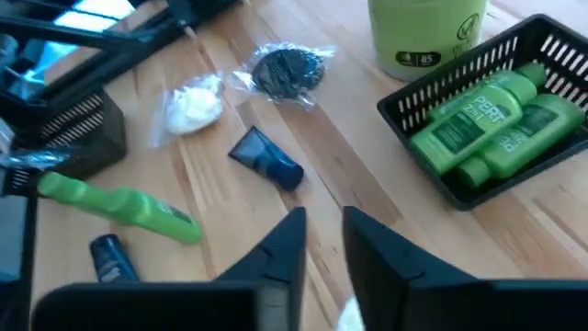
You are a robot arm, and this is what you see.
Going straight from the white packet near (190, 106) to the dark tube near (255, 152) covers 12 centimetres.
To grasp the dark tube near (255, 152), the gripper must open about 3 centimetres.
The depth at the white packet near (190, 106) is 37 centimetres.
